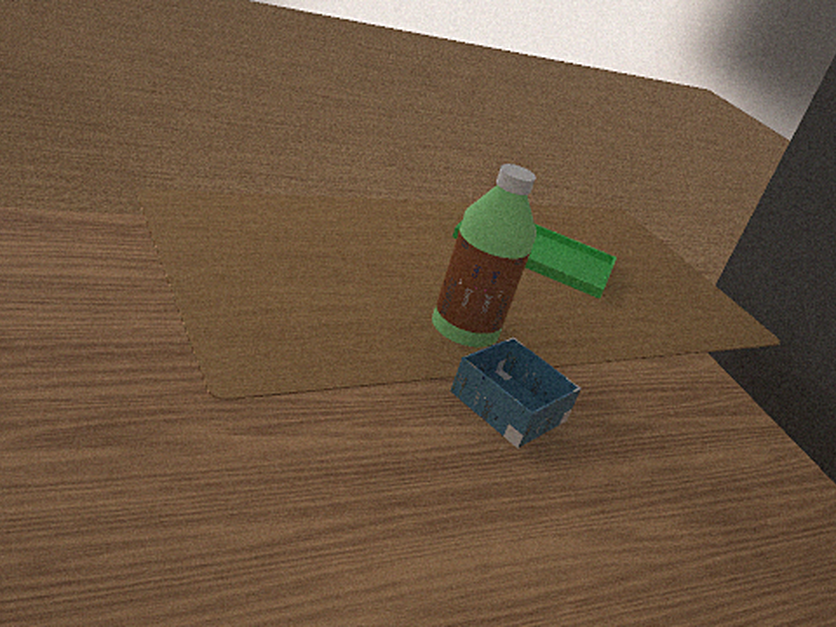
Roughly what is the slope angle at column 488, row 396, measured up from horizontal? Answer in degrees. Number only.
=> 90
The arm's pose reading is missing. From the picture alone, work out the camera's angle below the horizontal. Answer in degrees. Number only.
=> 32
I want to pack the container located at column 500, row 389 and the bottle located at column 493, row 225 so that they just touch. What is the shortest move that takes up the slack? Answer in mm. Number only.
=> 32
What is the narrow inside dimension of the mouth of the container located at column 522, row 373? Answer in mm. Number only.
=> 62
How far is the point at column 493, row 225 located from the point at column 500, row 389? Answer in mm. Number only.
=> 137
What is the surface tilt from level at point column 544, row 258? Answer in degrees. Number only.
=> 7
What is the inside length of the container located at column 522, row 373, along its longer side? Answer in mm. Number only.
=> 72
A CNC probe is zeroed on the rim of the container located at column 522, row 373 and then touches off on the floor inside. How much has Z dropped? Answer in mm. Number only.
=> 33
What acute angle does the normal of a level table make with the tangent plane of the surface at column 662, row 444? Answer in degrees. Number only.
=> 90
